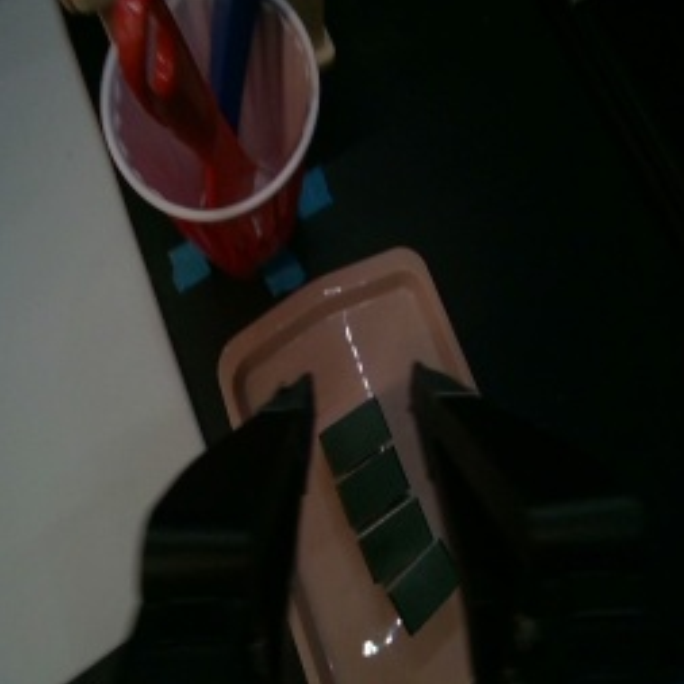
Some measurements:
### From the camera, how far is pixel (185,617)? Answer in millimeters. Number only.
69

### Less than 600 mm from the camera: is that where pixel (85,228) is?
yes

### the depth at pixel (374,214)? Answer in millimeters. Number only.
316

### Measure the straight-line distance from pixel (85,228) to pixel (31,290). Answer in millimeters. Number only.
48

### I want to know how far pixel (31,290) is from the camera. Answer in millimeters. Number only.
291

